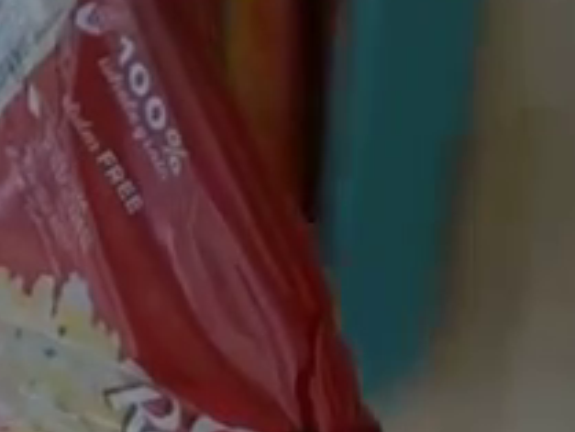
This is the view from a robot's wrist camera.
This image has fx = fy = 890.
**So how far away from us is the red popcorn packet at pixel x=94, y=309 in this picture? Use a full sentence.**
The distance between the lens and the red popcorn packet at pixel x=94, y=309 is 12.7 cm.

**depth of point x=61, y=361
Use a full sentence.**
In this image, the depth of point x=61, y=361 is roughly 13.2 cm.

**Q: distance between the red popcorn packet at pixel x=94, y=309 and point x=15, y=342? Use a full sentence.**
The segment joining the red popcorn packet at pixel x=94, y=309 and point x=15, y=342 has a length of 2.0 cm.

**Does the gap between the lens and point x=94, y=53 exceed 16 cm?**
No.

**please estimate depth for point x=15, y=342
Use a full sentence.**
From the viewpoint of this photo, point x=15, y=342 is 13.8 cm away.

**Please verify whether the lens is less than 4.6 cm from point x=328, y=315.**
No.

